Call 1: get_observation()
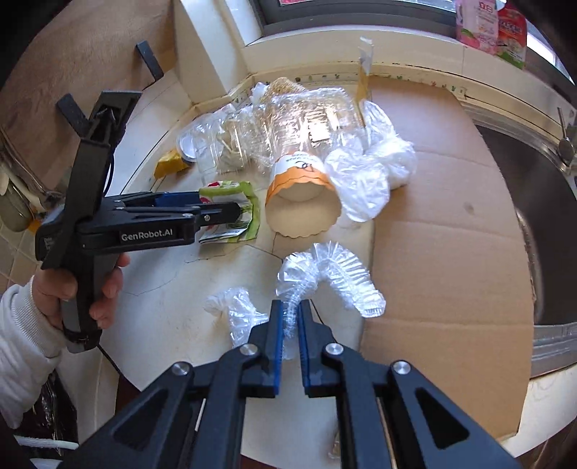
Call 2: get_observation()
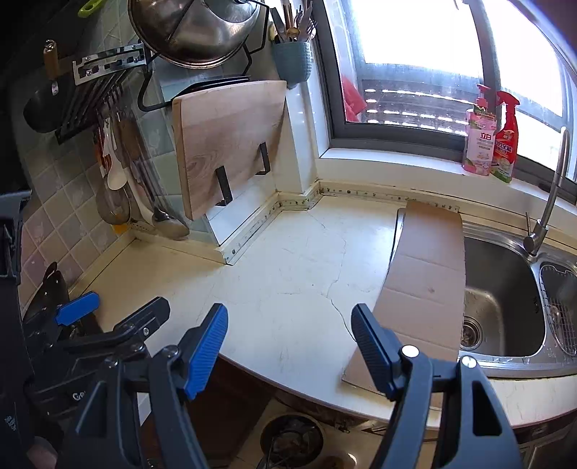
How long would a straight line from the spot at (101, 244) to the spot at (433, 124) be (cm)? 120.2 cm.
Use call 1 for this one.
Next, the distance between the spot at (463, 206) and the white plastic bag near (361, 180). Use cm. 11.1 cm.
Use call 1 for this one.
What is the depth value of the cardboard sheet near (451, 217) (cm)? 15.1 cm.
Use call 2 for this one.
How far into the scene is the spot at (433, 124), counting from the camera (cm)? 51.4 cm.
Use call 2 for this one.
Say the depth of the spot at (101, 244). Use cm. 58.5 cm.
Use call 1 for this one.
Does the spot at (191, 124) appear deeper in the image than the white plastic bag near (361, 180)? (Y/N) Y.
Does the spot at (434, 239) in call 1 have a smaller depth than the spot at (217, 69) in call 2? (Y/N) Y.
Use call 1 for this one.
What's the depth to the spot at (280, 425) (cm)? 12.0 cm.
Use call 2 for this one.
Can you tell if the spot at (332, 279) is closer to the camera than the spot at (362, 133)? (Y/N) Y.
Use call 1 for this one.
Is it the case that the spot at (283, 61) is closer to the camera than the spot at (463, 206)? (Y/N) N.
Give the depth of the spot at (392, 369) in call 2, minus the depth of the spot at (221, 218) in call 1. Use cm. -11.5 cm.
